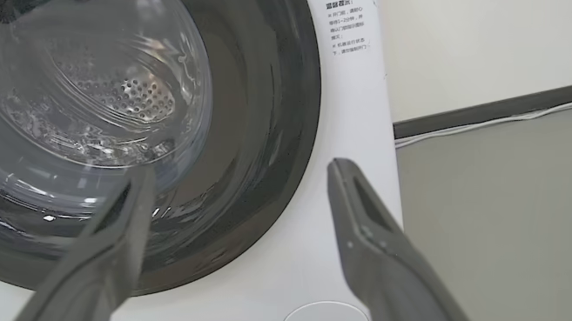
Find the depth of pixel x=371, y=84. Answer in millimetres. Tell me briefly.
Pixel x=371, y=84 appears at a camera distance of 405 millimetres.
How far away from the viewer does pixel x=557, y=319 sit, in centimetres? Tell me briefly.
Pixel x=557, y=319 lies at roughly 61 centimetres from the camera.
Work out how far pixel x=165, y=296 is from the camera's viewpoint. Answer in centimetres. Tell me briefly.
The distance from the camera to pixel x=165, y=296 is 53 centimetres.
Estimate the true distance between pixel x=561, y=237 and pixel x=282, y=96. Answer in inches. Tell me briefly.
A string stretched from pixel x=561, y=237 to pixel x=282, y=96 would measure 23 inches.
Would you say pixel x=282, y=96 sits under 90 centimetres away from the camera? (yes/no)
yes
